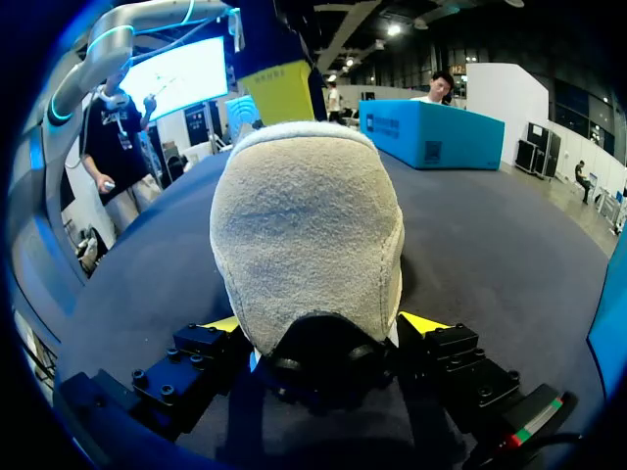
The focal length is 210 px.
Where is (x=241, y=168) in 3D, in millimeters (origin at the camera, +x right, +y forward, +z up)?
(-29, 63, 24)

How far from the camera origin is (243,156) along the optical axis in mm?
63

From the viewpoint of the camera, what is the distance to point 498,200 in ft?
0.85

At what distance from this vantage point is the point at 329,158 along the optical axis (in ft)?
0.20

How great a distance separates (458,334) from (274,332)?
74 millimetres

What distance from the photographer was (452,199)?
26.3 cm

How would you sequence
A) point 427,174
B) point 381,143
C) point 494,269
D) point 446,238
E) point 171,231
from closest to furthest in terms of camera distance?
point 494,269
point 446,238
point 171,231
point 427,174
point 381,143

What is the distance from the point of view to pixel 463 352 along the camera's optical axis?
6.1 cm

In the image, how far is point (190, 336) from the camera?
65mm

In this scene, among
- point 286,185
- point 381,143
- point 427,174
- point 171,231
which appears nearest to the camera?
point 286,185

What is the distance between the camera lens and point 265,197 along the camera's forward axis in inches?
2.50

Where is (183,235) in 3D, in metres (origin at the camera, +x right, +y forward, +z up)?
(-0.203, 0.241, 0.007)

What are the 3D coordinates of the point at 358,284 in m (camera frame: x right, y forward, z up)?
(0.011, 0.070, -0.015)

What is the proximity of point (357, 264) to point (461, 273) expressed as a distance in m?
0.14

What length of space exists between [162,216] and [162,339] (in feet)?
0.97

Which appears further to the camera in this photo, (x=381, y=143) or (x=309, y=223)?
(x=381, y=143)

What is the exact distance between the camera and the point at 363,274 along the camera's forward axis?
0.07 meters

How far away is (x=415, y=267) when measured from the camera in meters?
0.17

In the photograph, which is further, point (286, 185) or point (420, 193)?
point (420, 193)

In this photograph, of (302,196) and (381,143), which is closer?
(302,196)

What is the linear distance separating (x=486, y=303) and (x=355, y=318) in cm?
13.1

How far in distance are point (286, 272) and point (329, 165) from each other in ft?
0.12
